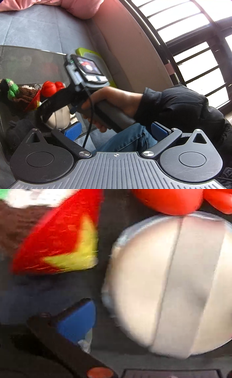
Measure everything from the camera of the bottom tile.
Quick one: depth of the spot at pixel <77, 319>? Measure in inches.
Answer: about 4 inches
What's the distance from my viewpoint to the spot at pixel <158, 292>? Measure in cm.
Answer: about 13 centimeters
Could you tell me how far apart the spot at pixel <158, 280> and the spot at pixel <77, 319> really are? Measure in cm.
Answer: about 5 centimeters
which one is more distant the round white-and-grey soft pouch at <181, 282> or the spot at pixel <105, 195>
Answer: the spot at pixel <105, 195>
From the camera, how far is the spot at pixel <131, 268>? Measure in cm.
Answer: about 13 centimeters
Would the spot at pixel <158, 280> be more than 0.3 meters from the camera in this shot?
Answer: no
